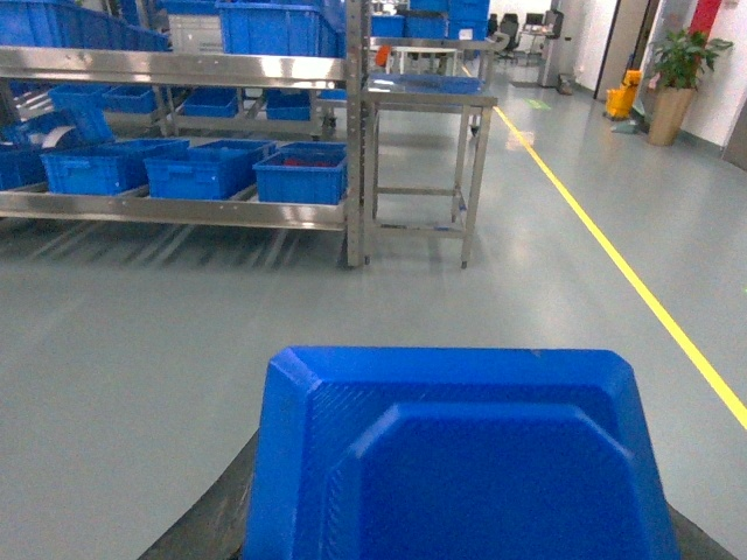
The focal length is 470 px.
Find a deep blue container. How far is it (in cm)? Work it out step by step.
Location: (292, 175)
Edges: (256, 175), (345, 178)
Span in pixels = √((345 - 256)² + (178 - 175)²) = 89 px
True span ≈ 35.8 cm
Distance from the camera = focal length × true span / span in pixels = 470 × 35.8 / 89 = 189.1 cm
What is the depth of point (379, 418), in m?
0.07
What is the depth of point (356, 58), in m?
1.74
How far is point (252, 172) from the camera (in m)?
2.30
